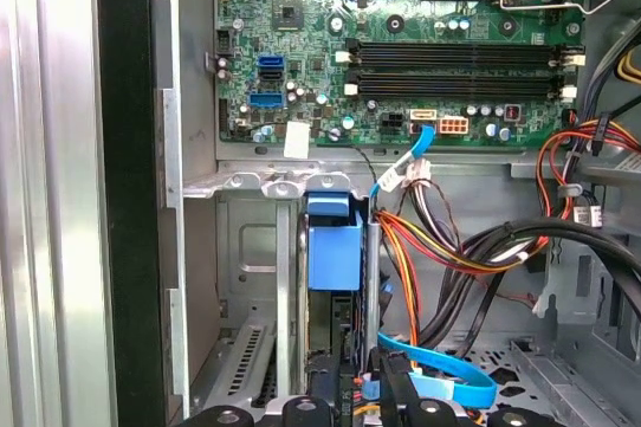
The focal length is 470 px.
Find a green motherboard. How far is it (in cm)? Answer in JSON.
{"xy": [362, 31], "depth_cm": 31.5}
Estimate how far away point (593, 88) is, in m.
0.311
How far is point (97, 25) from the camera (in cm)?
16.5
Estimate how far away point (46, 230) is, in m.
0.354
